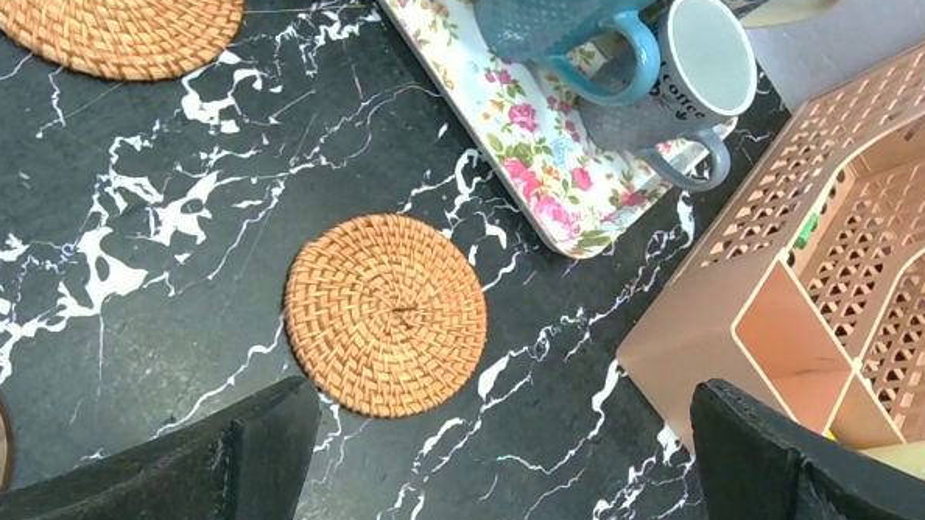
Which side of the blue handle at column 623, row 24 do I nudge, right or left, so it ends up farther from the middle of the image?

Left.

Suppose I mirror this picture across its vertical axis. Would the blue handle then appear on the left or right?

Left.

